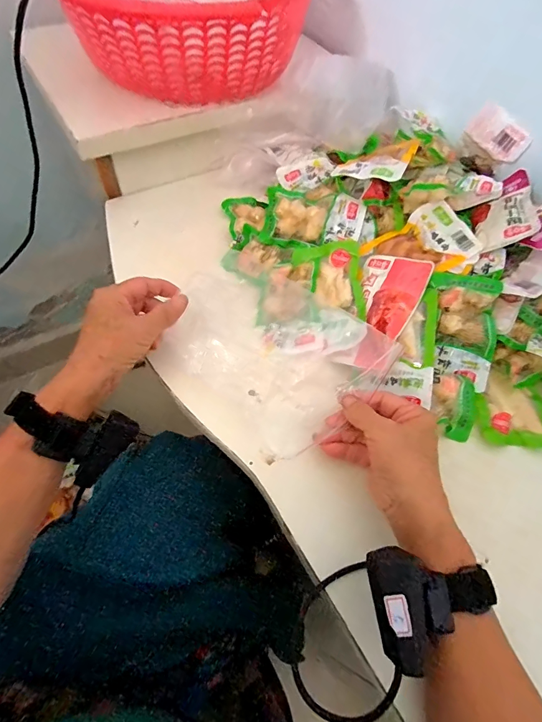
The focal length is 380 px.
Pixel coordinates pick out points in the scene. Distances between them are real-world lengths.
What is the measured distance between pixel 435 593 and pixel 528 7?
82.6 cm

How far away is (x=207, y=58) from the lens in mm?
436

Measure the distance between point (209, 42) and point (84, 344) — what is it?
362 millimetres

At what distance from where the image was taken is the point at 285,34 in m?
0.478

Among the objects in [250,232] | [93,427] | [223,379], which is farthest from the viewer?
[250,232]

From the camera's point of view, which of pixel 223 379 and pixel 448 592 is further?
pixel 223 379

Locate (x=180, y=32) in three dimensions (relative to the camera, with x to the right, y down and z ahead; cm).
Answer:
(-9.5, -34.9, 40.3)

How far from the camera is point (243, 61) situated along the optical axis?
45.5 centimetres

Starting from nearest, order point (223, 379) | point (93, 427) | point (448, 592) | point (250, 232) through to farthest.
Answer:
point (448, 592)
point (93, 427)
point (223, 379)
point (250, 232)

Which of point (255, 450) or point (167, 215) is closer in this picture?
point (255, 450)

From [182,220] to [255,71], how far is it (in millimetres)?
204

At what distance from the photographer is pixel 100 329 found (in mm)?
327

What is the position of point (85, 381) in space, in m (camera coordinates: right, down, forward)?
(-0.158, 0.018, 0.324)

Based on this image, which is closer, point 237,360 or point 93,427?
point 93,427

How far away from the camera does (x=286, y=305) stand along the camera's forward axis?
1.458ft

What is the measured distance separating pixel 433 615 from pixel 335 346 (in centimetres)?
25.6

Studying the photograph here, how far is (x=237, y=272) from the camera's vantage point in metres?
0.472

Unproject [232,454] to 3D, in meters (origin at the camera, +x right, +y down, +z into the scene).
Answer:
(-0.038, 0.093, 0.376)

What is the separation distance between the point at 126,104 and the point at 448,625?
0.721 m

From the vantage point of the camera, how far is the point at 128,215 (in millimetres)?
515

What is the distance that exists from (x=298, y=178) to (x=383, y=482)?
40.1cm

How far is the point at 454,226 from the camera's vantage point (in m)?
0.438

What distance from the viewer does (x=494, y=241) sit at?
42.0 cm
